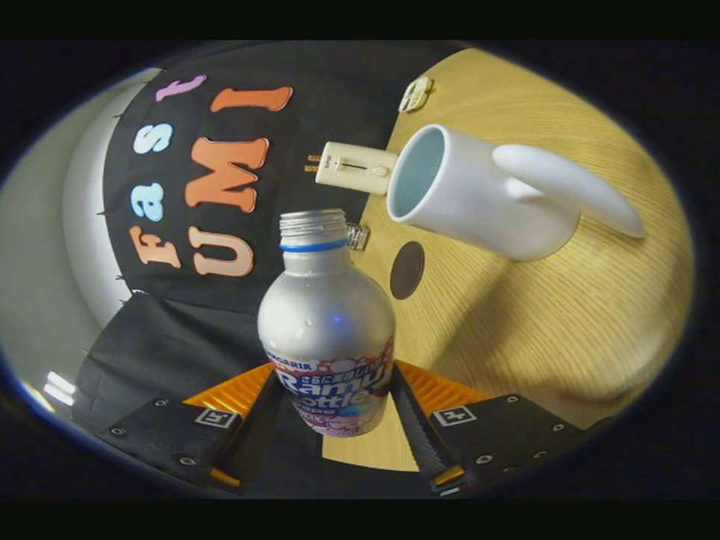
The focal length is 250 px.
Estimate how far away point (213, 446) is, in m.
0.053
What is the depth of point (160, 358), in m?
1.060
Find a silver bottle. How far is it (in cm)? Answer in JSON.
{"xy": [326, 316], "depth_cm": 9.5}
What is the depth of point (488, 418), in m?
0.060
